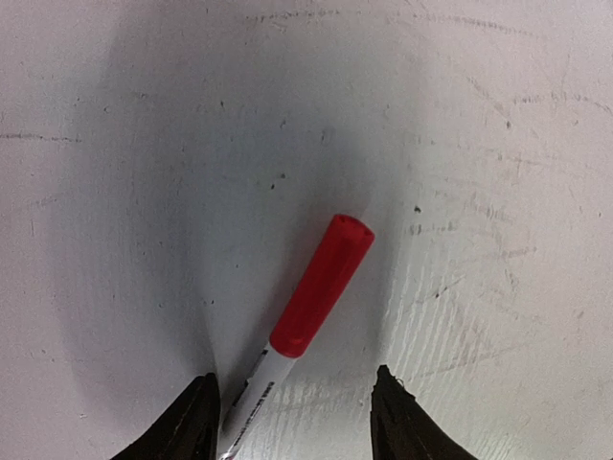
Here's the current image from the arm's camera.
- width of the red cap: 12 millimetres
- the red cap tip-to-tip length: 46 millimetres
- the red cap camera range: 88 millimetres
